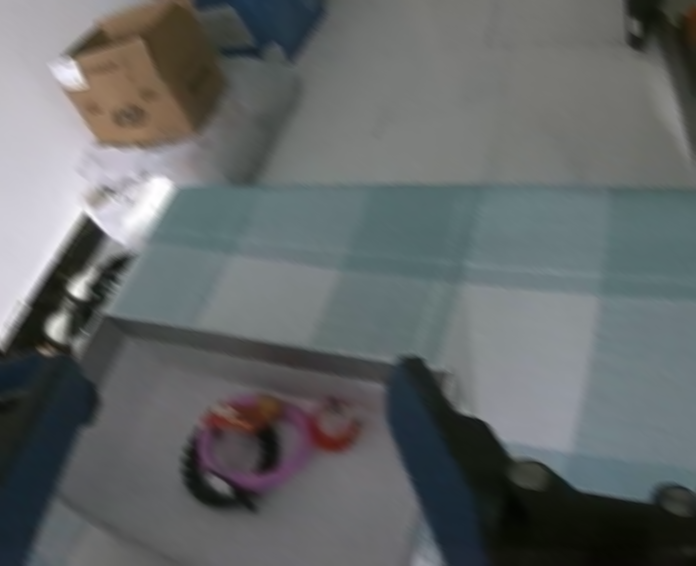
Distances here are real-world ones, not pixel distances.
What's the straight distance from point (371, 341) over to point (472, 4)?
Roughly 109.5 cm
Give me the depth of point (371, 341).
Roughly 27.3 cm
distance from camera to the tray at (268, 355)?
Roughly 22.5 cm
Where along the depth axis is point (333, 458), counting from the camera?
Roughly 24.2 cm
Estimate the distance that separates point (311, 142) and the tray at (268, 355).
Roughly 86.6 cm
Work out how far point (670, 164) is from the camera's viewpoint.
Roughly 72.2 cm
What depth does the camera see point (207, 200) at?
Roughly 37.6 cm
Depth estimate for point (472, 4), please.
Roughly 110.9 cm
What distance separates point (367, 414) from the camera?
Roughly 24.5 cm
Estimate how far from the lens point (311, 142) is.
Roughly 103.6 cm
